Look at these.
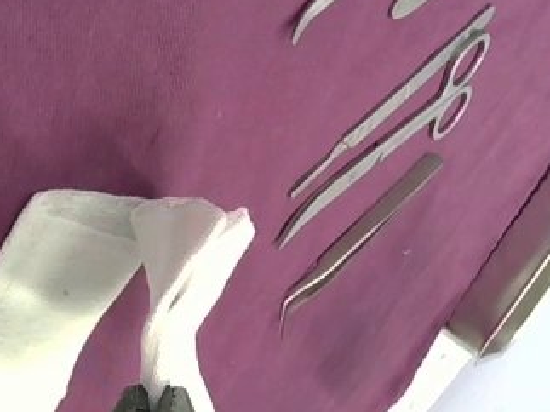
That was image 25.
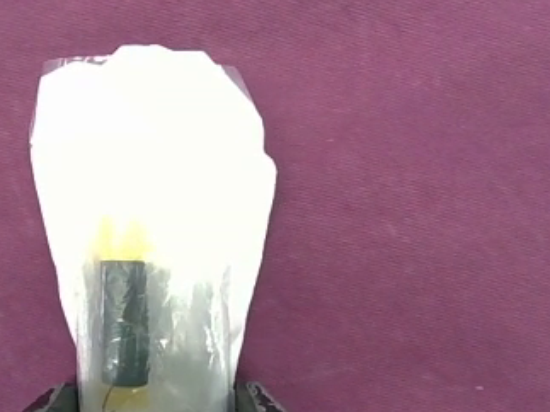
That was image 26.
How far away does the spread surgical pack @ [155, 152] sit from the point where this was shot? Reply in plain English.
The spread surgical pack @ [155, 152] has a depth from the camera of 13.9 centimeters.
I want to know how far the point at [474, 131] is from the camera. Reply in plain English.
The scene depth at the point at [474, 131] is 15.3 centimeters.
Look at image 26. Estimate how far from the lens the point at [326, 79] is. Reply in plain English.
Relative to the camera, the point at [326, 79] sits at a depth of 15.2 centimeters.
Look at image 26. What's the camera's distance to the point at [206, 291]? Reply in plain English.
The point at [206, 291] appears at a camera distance of 14.0 centimeters.
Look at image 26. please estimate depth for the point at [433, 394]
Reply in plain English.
The distance between the lens and the point at [433, 394] is 14.8 centimeters.
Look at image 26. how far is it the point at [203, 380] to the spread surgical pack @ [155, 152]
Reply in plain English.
The real-world distance between the point at [203, 380] and the spread surgical pack @ [155, 152] is approximately 5.0 centimeters.
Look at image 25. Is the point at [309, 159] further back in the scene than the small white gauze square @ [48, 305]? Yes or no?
yes
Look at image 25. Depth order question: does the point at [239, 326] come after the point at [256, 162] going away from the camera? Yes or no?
yes
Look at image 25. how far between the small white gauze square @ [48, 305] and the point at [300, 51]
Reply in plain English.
The distance separating the small white gauze square @ [48, 305] and the point at [300, 51] is roughly 10.2 centimeters.
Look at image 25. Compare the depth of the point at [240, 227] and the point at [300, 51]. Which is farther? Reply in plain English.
Ranking the point at [240, 227] and the point at [300, 51] by depth, the farther comes out as the point at [300, 51].
